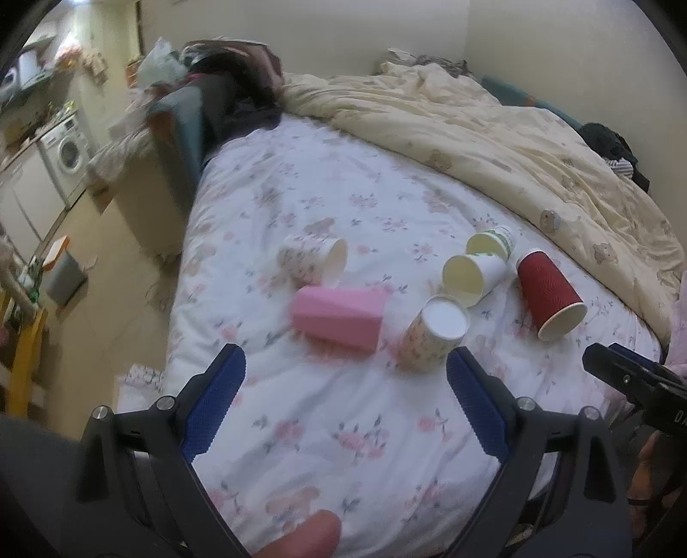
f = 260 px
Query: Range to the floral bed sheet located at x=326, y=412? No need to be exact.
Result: 9 in
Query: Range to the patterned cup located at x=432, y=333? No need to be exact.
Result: 9 in
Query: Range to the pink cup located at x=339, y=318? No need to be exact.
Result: 10 in
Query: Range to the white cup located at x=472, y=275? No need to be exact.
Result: 12 in
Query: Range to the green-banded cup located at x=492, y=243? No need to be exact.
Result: 13 in
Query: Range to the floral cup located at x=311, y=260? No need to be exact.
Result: 12 in
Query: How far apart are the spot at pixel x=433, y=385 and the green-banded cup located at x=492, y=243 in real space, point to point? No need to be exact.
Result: 9 in
